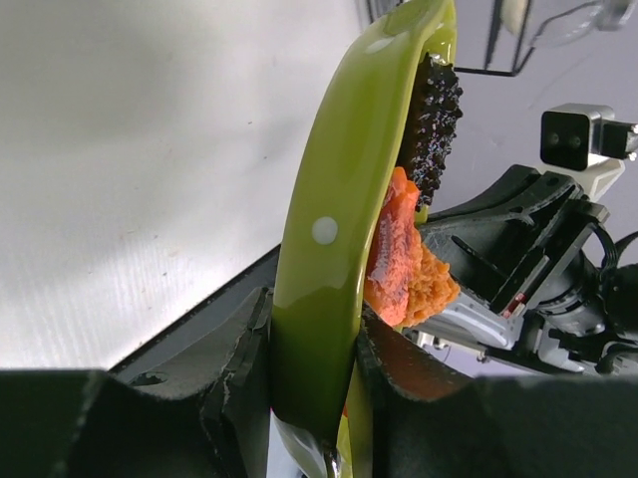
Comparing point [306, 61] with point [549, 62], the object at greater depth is point [549, 62].
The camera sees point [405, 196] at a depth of 14.7cm.
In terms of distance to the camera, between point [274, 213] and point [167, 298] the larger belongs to point [274, 213].
